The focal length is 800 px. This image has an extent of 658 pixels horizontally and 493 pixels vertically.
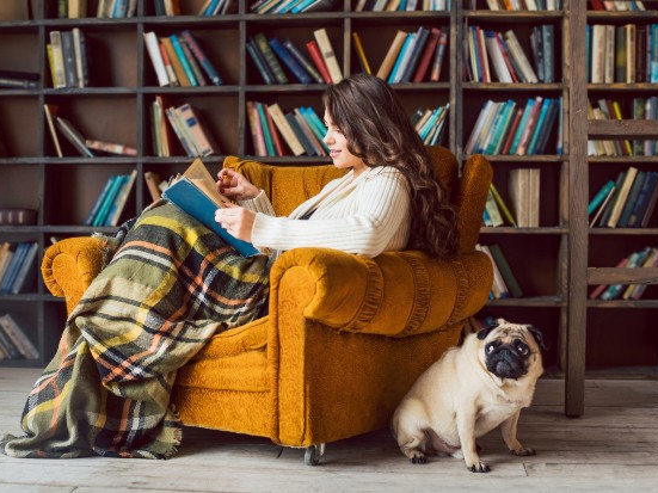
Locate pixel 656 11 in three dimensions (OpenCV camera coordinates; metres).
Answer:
(1.34, -0.97, 3.28)

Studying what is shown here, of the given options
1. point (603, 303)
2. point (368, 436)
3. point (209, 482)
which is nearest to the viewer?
point (209, 482)

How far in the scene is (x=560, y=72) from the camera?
3410 mm

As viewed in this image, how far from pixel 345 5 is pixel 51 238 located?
62.6 inches

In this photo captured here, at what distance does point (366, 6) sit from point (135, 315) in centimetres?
197

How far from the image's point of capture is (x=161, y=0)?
3488 mm

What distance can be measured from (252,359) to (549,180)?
2017 mm

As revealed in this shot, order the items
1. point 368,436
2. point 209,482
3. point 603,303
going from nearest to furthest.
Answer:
point 209,482 < point 368,436 < point 603,303

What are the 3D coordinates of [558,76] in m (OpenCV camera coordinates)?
(0.98, -0.73, 3.42)

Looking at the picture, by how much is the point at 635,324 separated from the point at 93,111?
265cm

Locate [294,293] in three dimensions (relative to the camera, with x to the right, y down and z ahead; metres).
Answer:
(-0.08, 0.11, 1.88)

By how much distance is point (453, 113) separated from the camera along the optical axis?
330 cm

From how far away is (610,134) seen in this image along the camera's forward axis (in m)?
2.63

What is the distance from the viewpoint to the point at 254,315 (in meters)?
2.13

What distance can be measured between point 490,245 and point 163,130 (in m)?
1.50

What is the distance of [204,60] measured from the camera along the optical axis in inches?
136

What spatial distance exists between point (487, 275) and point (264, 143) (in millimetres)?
1356

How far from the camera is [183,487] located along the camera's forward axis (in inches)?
73.5

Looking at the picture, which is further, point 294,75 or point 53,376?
point 294,75

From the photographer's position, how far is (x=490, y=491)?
1.84 meters

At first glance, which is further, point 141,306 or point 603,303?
point 603,303

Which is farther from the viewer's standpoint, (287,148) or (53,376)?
(287,148)

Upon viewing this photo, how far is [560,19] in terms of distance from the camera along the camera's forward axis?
3.36 metres
